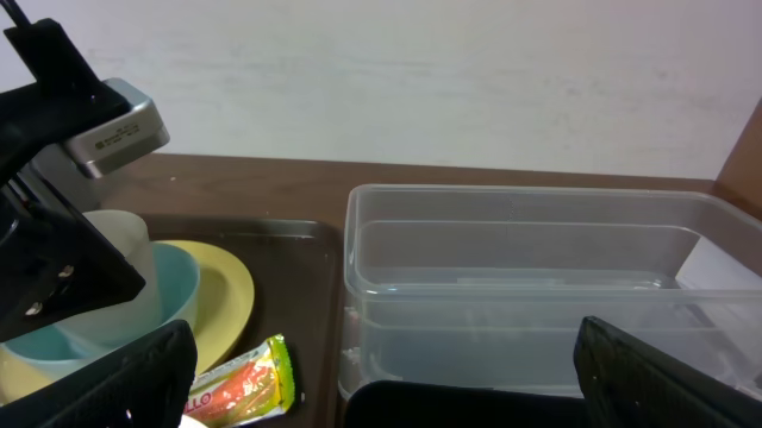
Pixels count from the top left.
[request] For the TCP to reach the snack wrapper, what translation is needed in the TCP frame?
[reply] 0.087 m to the left, 0.137 m down, 0.103 m forward
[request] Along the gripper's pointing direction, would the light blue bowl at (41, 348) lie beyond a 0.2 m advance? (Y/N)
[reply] N
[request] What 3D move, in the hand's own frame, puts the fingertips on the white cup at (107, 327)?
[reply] 0.177 m to the left, 0.102 m down, 0.123 m forward
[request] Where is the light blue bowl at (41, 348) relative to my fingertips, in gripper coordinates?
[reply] 0.218 m to the left, 0.112 m down, 0.115 m forward
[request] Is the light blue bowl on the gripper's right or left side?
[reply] Left
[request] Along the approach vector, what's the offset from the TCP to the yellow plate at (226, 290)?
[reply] Around 0.202 m
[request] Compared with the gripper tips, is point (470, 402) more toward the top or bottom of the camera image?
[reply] Bottom
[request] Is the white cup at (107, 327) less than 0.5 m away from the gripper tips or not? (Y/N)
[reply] Y
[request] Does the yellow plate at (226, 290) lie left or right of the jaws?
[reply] Left
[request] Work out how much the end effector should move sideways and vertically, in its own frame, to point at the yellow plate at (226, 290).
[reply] 0.131 m to the left, 0.129 m down
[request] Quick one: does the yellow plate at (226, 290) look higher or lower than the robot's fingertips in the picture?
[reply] Higher
